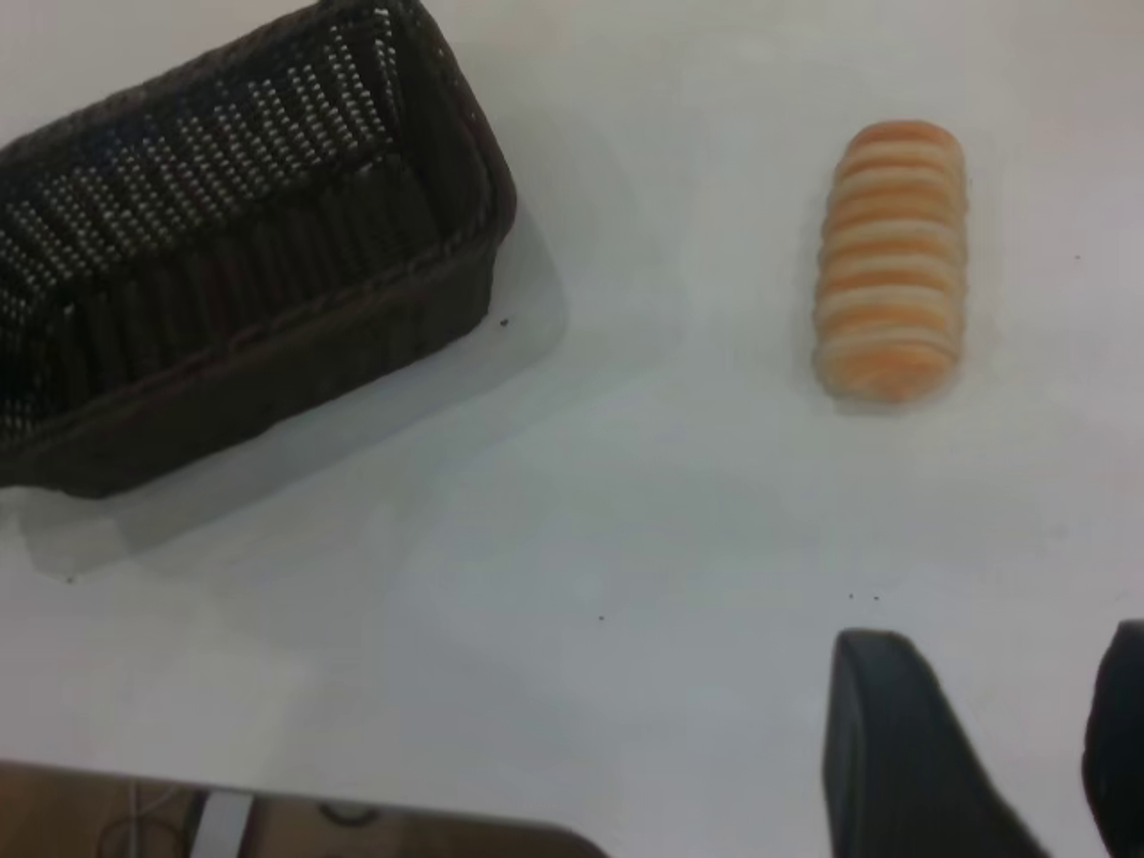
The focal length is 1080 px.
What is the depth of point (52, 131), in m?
0.531
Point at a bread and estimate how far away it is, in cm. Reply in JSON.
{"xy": [892, 260], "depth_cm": 47.6}
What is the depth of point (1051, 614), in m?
0.425
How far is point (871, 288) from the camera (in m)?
0.472
